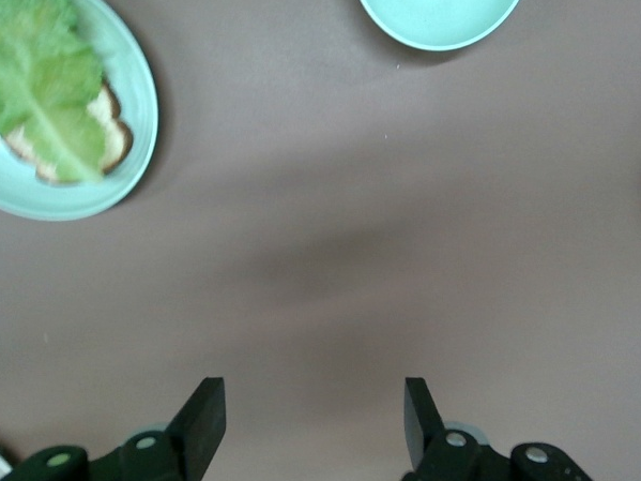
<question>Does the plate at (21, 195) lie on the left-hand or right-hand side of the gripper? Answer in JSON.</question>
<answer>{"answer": "left"}</answer>
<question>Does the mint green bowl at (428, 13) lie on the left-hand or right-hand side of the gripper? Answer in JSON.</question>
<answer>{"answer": "right"}</answer>
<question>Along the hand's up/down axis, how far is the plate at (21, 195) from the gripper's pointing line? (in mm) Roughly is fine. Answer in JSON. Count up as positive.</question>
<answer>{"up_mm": 82}</answer>
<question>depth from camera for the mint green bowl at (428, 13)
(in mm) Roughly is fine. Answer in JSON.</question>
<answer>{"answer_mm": 337}</answer>
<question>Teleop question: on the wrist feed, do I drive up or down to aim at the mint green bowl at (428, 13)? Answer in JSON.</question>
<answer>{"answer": "up"}</answer>
